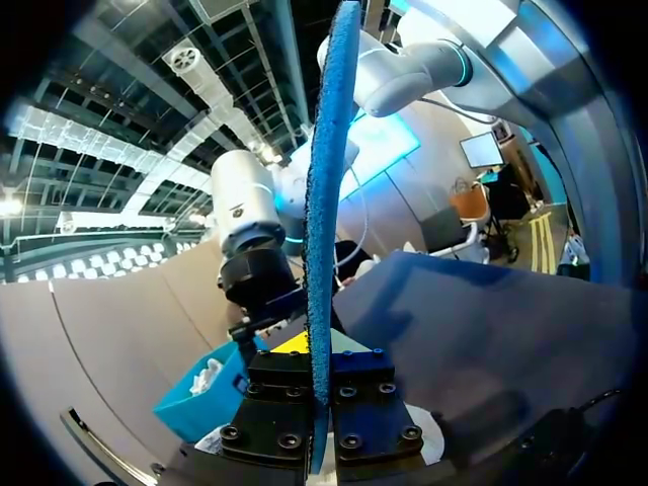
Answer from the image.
| closer one (the spot at pixel 162,139, the spot at pixel 353,218) | spot at pixel 353,218 |
| nearer to lens (the spot at pixel 429,150 / the spot at pixel 241,167) | spot at pixel 241,167 |
| 3D dist the spot at pixel 162,139 to the spot at pixel 254,125 (m) | 2.82 |
| range to the spot at pixel 238,75 (m) | 3.76 |
| distance from camera to the spot at pixel 397,189 (m) | 1.99 |
| the spot at pixel 429,150 ↔ the spot at pixel 241,167 distance (m) | 2.29 |
| depth to the spot at pixel 254,125 (m) | 5.46 |
| 3D distance between the spot at pixel 397,189 and the spot at pixel 353,218 (m) | 0.53 |
